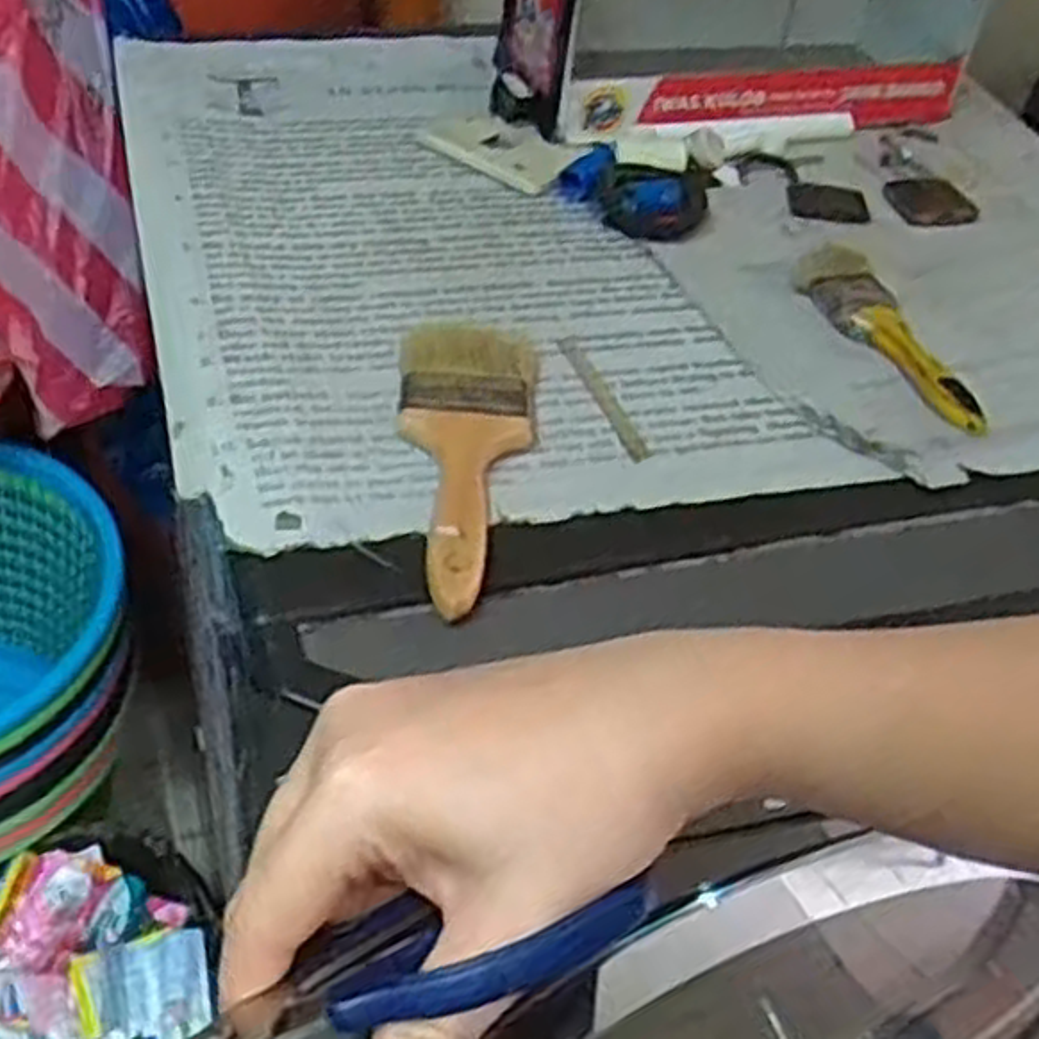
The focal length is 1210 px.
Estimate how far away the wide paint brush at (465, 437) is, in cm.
64.0
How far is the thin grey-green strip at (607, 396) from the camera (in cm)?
71.1
